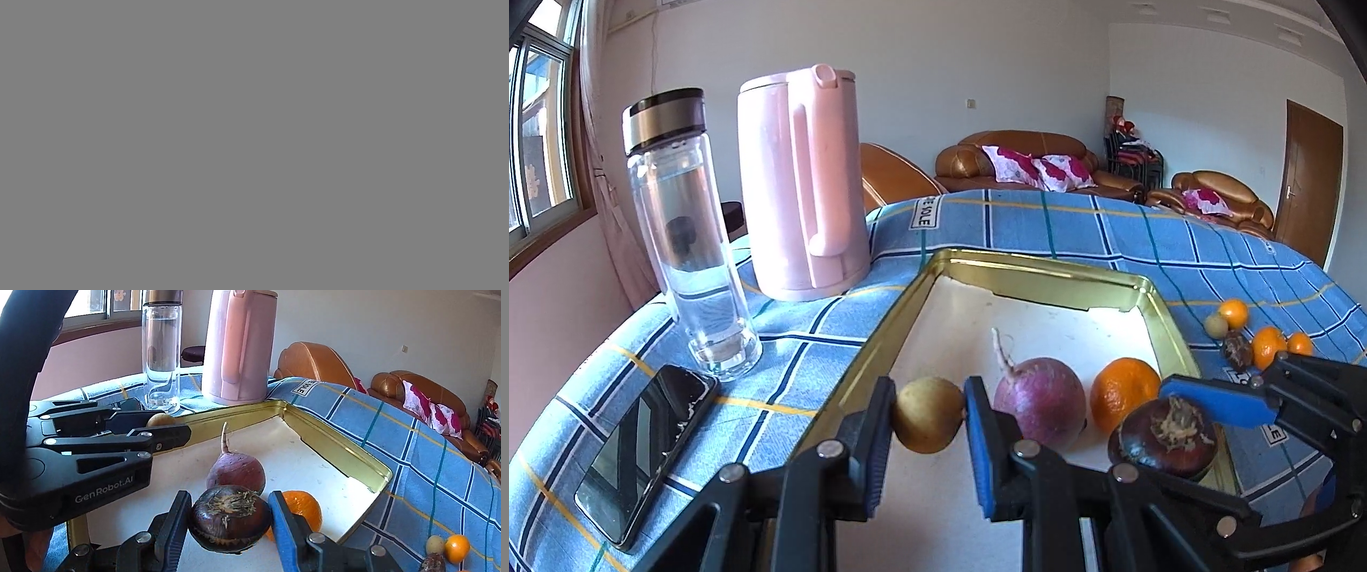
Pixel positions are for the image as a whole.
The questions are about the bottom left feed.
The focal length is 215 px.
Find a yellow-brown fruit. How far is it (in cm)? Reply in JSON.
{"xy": [160, 420], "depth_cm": 16.5}
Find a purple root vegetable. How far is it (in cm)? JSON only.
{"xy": [236, 469], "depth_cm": 16.8}
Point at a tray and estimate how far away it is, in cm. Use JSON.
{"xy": [330, 441], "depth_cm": 25.3}
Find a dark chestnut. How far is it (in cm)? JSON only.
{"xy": [230, 520], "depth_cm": 9.5}
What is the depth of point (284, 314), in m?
2.00
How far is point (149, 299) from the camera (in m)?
0.26
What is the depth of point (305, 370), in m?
1.26
